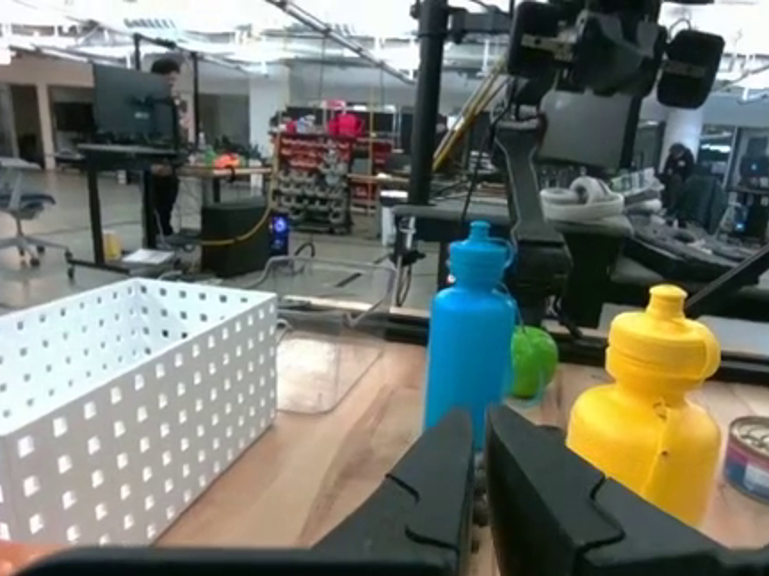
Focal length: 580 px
Can you say whether moving the gripper left would take it toward the yellow bottle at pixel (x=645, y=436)? Answer yes or no.
no

Does 9 cm of forward motion overshoot the yellow bottle, in terms of where the gripper's fingertips end up? Answer yes or no.
no

